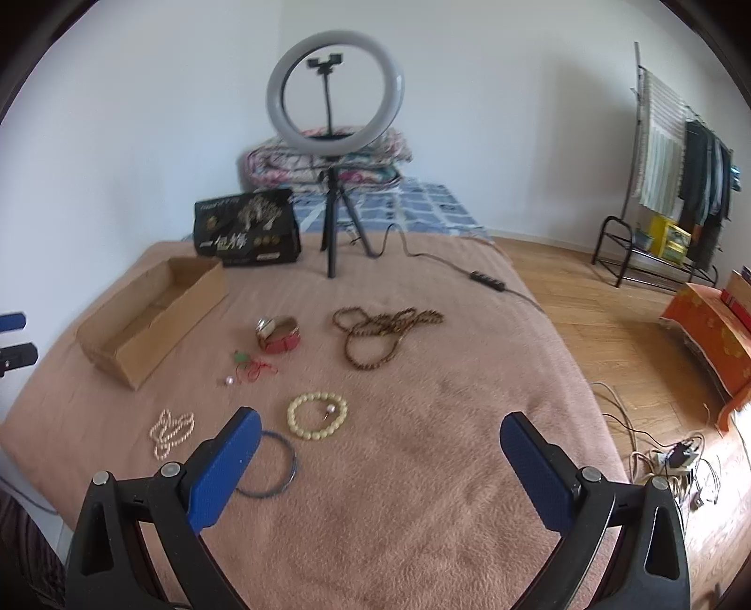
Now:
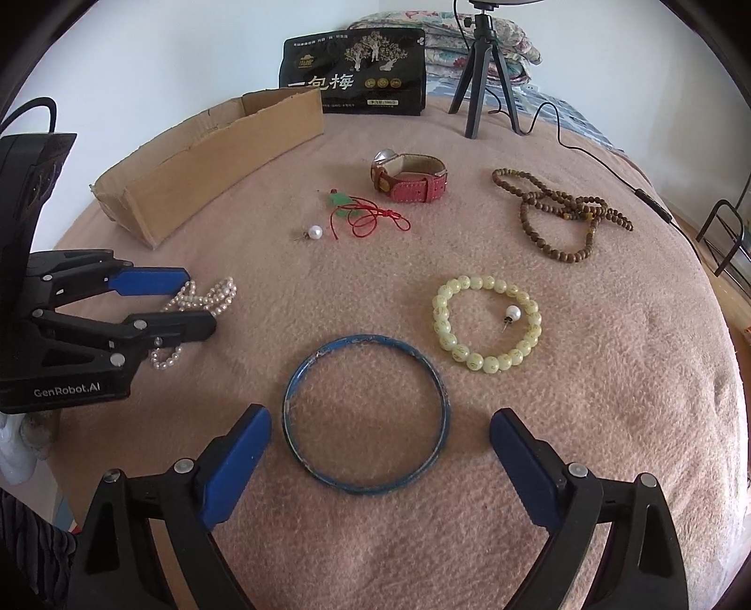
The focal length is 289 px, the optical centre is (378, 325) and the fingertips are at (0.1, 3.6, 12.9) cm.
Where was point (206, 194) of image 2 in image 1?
[161, 354]
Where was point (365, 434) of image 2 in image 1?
[261, 472]
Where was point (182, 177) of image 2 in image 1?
[146, 345]
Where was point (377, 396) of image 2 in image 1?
[265, 456]
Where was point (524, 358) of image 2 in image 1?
[335, 430]
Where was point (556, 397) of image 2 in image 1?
[354, 445]
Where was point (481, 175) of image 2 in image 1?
[326, 319]
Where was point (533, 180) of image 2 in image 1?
[361, 311]
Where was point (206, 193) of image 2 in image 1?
[161, 352]
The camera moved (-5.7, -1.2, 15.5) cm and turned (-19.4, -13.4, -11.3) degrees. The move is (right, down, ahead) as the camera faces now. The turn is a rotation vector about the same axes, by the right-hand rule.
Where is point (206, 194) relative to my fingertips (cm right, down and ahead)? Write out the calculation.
Same point in image 1: (161, 354)
Lens distortion: too large to triangulate
Depth ≈ 20.3 cm
Right of the camera ≈ -15.1 cm
Down from the camera ≈ -11.5 cm
From the fingertips = (right, down, depth) − fingertips = (-15.1, -11.5, 20.3) − (0.1, 3.6, 12.9) = (-15.2, -15.1, 7.4) cm
Is that point where the fingertips would close? no
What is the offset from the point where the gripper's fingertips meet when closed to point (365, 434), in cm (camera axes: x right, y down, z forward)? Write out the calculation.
Same point in image 1: (261, 472)
Lens distortion: too large to triangulate
Depth ≈ 10.9 cm
Right of the camera ≈ -0.5 cm
Down from the camera ≈ 4.3 cm
From the fingertips = (right, down, depth) − fingertips = (-0.5, 4.3, 10.9) − (0.1, 3.6, 12.9) = (-0.6, 0.7, -2.0) cm
Is that point where the fingertips would close? yes
